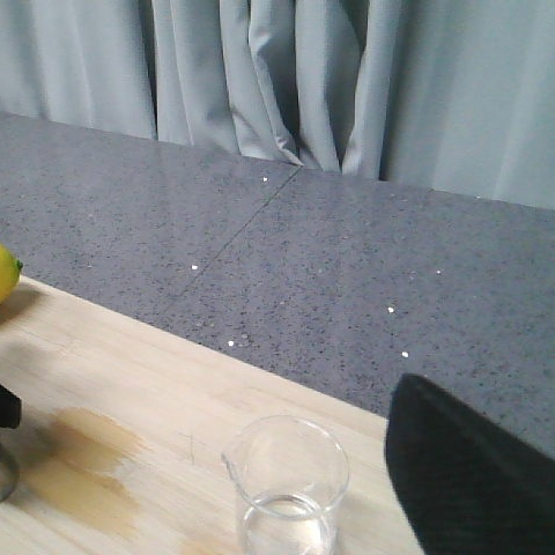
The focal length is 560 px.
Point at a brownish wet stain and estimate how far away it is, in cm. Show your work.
Location: (86, 444)
Endpoints: (73, 517), (110, 419)
Span in pixels = √((110 − 73)² + (517 − 419)²) = 105 px
Real span ≈ 6.0 cm
Depth = focal length × real span / span in pixels = 560 × 6.0 / 105 = 32.0 cm
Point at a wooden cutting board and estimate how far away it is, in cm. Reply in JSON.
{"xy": [134, 409], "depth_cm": 34.2}
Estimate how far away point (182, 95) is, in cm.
68.0
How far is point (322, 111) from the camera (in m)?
0.59
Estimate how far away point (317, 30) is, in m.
0.54
